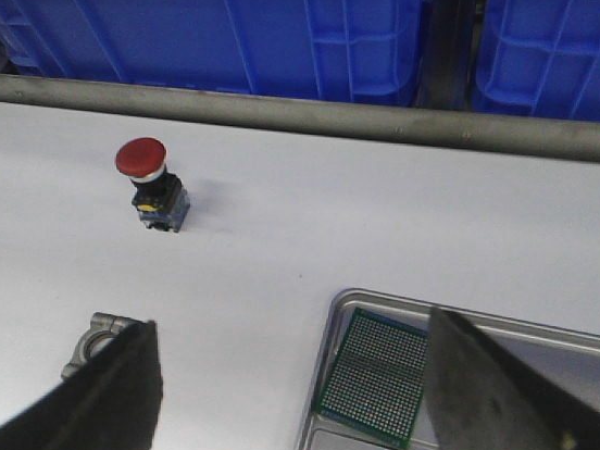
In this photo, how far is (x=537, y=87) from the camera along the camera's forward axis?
1.370 feet

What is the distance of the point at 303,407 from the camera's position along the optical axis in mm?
348

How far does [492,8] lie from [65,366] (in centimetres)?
39.5

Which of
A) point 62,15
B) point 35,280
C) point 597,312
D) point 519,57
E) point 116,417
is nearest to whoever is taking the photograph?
point 116,417

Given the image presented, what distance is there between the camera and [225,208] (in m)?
0.46

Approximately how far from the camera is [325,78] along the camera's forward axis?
1.512 feet

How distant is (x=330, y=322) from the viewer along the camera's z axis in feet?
1.22

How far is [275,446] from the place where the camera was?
1.098 ft

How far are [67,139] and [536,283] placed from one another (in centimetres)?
44.4

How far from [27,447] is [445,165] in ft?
1.41

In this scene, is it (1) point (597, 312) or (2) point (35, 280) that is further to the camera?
(2) point (35, 280)

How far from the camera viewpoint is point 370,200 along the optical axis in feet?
1.46

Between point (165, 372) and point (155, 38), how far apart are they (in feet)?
0.93

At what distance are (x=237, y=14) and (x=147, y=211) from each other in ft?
0.56

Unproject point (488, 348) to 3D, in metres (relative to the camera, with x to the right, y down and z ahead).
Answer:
(0.033, 0.021, 0.095)

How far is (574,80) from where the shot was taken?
40.5cm

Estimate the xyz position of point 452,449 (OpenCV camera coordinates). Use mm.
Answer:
(28, 42, 102)

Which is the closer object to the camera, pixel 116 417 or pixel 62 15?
pixel 116 417

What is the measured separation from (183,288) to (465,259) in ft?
0.70

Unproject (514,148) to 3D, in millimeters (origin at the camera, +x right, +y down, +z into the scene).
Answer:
(182, -65, 463)

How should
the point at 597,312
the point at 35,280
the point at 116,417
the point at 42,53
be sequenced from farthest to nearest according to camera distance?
the point at 42,53
the point at 35,280
the point at 597,312
the point at 116,417

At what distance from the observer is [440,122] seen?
1.516ft

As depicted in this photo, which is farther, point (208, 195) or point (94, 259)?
point (208, 195)
